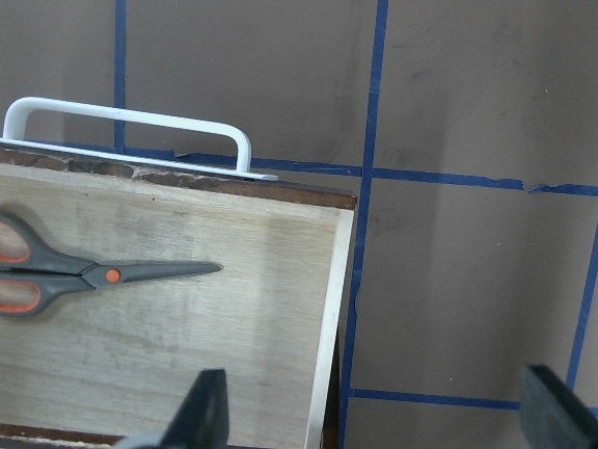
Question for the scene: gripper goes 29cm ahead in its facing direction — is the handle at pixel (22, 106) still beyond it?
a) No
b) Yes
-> a
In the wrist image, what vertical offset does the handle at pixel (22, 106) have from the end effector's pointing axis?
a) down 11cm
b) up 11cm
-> b
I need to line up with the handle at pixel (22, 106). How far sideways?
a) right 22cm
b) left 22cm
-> b
